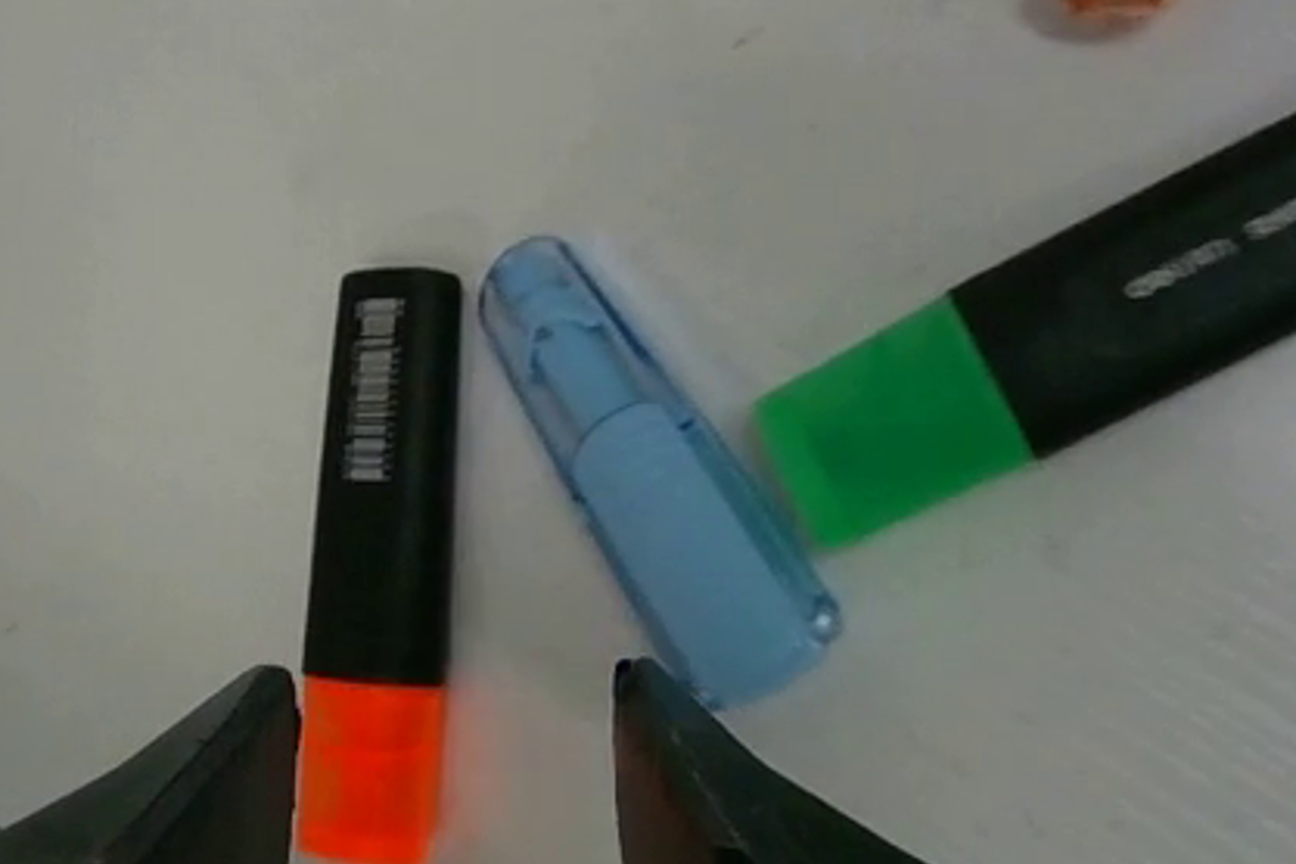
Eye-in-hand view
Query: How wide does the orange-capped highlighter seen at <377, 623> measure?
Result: 2.5 cm
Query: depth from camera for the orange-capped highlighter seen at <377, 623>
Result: 21.2 cm
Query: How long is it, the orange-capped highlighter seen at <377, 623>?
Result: 10.4 cm
